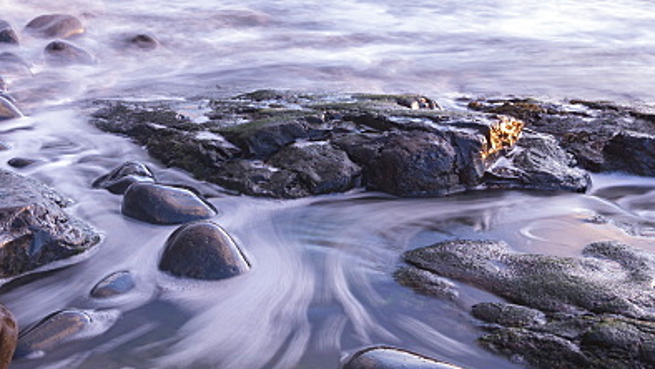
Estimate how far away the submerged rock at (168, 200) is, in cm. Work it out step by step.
Opposite edges: (122, 197), (215, 213)
Physical size ≈ 33.1 cm
Size in the image = √((215 − 122)² + (213 − 197)²) = 94 px
Focal length ≈ 850 px
Distance from the camera = focal length × physical size / size in the image = 850 × 33.1 / 94 = 299.3 cm
